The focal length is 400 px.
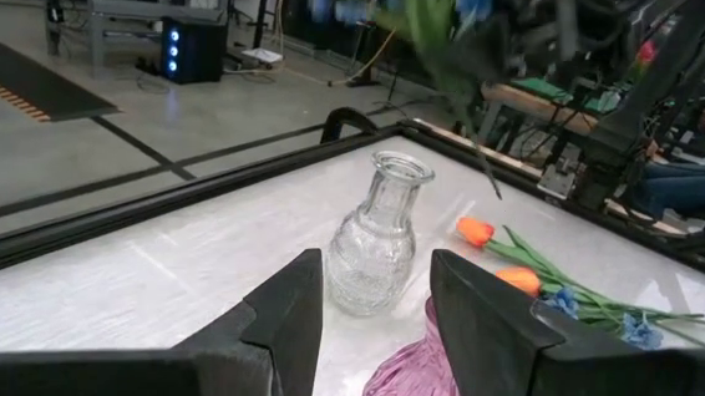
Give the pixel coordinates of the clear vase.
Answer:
(374, 238)

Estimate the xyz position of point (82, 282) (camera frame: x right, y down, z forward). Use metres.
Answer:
(-0.206, 0.064, 0.300)

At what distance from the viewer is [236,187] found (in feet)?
1.55

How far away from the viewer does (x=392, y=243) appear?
1.056 ft

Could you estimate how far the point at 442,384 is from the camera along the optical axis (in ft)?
0.70

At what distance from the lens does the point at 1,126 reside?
76.72 inches

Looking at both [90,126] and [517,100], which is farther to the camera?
[90,126]

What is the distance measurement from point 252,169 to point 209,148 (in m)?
2.02

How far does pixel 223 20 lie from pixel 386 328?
3556mm

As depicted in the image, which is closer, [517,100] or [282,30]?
[517,100]

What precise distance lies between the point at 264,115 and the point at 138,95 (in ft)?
2.92

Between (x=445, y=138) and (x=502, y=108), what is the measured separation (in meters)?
1.33

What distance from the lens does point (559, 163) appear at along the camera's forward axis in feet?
2.48

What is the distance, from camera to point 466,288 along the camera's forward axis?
8.3 cm

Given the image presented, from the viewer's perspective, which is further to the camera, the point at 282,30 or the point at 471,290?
the point at 282,30

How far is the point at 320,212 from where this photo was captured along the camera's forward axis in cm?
48.4

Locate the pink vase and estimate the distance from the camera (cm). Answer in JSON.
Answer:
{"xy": [417, 376], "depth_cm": 21.6}

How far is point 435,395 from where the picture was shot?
8.41 inches

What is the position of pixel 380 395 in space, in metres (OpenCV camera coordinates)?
(0.016, 0.112, 0.228)
